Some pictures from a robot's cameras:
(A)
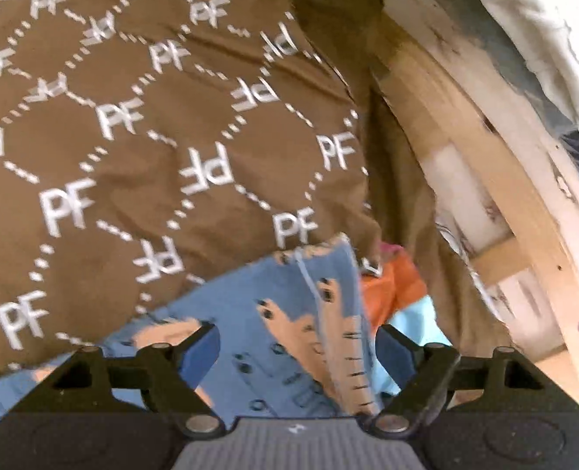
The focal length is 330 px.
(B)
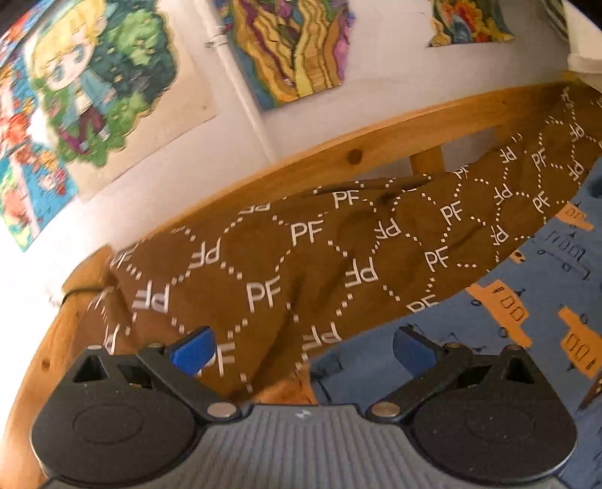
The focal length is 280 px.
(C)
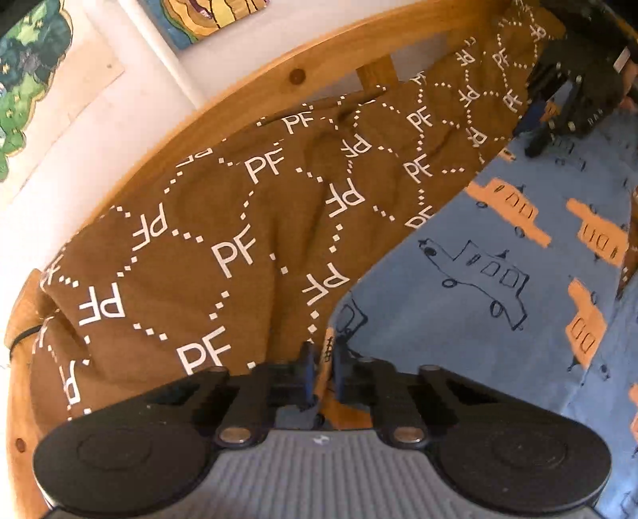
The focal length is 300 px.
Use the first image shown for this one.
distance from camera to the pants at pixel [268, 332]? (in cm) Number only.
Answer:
20.4
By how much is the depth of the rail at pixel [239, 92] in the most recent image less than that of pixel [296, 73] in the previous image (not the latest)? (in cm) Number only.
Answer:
7.5
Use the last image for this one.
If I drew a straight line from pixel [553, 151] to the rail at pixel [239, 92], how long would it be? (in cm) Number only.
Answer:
32.1
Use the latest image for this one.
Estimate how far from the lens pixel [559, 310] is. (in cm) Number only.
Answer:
15.7
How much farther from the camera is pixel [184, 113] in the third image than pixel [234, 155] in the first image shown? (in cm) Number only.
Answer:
7.8
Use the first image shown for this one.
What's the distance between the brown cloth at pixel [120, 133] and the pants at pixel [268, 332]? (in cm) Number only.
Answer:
16.1
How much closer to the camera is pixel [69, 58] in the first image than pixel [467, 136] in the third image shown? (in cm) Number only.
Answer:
9.4
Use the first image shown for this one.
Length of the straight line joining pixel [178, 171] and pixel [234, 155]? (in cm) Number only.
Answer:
3.7
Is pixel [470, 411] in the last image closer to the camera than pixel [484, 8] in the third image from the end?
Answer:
Yes
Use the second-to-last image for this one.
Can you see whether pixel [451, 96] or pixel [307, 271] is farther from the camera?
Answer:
pixel [451, 96]
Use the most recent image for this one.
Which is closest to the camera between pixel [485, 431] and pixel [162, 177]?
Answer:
pixel [485, 431]
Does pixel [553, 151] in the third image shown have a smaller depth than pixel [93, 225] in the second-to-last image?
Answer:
Yes
